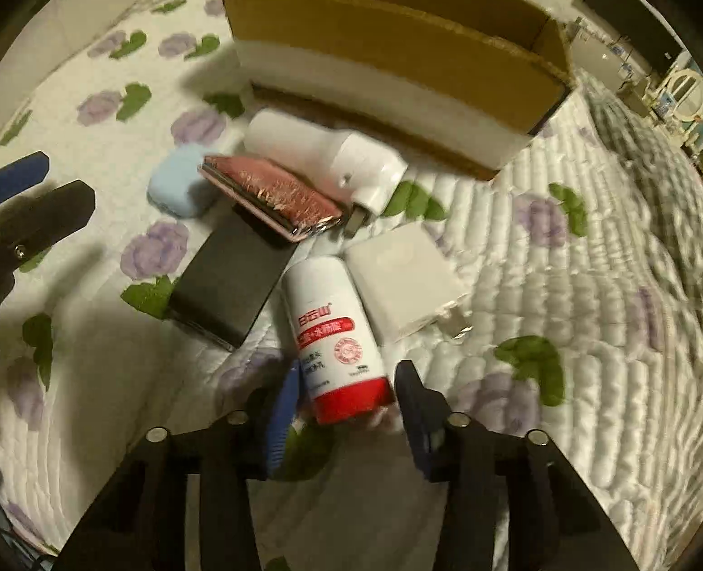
Q: Can you see whether the white charger @ x=406, y=281 or the pink case @ x=270, y=198 is farther from the camera? Use a full sentence.
A: Of the white charger @ x=406, y=281 and the pink case @ x=270, y=198, the camera is farther from the white charger.
Q: depth check: the surface at x=430, y=171 beyond the black slab @ x=235, y=287? Return a boolean.
A: True
Q: is the red cap @ x=352, y=400 closer than 54 millimetres to the camera
Return a boolean.
A: False
Q: depth check: the surface at x=317, y=120 beyond the surface at x=230, y=320? Return a boolean.
A: True
Q: Is the surface at x=248, y=104 nearer the camera than the surface at x=394, y=289, or is it the reverse? Use a full sentence.
A: Out of the surface at x=248, y=104 and the surface at x=394, y=289, closest to the camera is the surface at x=394, y=289.
Q: I want to know how far the surface at x=152, y=159 is from the camera. A rough figure will do. Use a full sentence.
A: As far as I can tell, the surface at x=152, y=159 is 148 millimetres from the camera.
Q: what is distance of the surface at x=520, y=301 to the camera
A rough figure will do. Use a full sentence.
A: The depth at the surface at x=520, y=301 is 133 millimetres.
